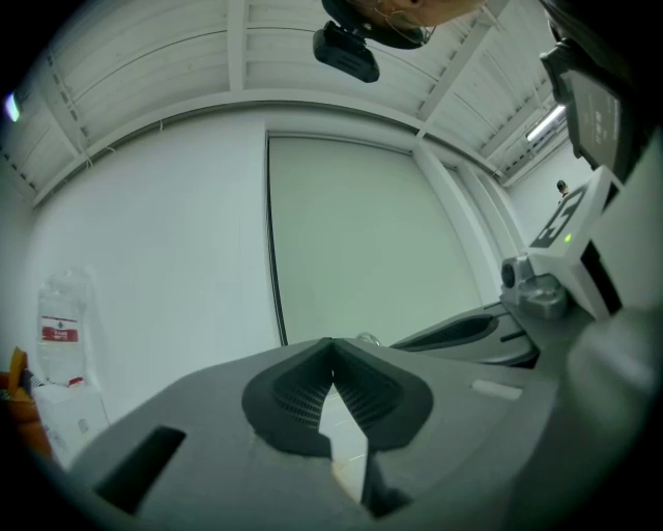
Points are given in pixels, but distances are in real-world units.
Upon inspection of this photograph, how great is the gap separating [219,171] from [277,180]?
37.1 centimetres

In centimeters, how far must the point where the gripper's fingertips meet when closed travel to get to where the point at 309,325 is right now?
61.9

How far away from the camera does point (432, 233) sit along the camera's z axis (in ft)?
3.72

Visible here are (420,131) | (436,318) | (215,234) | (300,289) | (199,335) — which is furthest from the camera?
(420,131)

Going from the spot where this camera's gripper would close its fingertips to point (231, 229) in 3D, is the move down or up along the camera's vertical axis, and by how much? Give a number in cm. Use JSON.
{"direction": "up", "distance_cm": 19.4}

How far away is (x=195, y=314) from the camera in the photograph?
0.43 m

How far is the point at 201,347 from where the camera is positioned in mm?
402

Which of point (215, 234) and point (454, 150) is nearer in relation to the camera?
point (215, 234)

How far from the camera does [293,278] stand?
0.74 m

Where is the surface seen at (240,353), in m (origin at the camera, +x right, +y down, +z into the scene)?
(-0.304, 0.297, 0.435)

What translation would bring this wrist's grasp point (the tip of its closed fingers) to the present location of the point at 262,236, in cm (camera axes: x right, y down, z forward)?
(-28.9, -16.1, 48.3)

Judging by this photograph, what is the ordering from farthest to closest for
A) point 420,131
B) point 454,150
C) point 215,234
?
point 454,150 > point 420,131 > point 215,234

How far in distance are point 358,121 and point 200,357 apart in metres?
1.99

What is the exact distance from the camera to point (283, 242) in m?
0.79

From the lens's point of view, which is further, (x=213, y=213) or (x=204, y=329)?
(x=213, y=213)

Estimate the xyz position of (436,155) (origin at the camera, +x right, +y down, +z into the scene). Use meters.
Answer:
(1.419, -1.483, 1.643)

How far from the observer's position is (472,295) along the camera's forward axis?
1041mm

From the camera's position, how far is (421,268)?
96.8cm

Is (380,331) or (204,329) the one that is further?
(380,331)

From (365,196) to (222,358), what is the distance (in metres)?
1.20

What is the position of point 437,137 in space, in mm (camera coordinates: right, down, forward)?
(1382, -1663, 1487)

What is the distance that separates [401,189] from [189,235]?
150.3 centimetres

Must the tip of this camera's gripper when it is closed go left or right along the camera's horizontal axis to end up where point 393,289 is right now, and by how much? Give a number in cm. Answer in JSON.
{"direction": "right", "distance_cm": 33.8}

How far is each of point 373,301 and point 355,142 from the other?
1.52 metres

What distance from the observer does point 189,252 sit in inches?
19.50

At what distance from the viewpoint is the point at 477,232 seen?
3.594ft

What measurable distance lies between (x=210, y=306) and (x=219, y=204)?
1.470 feet
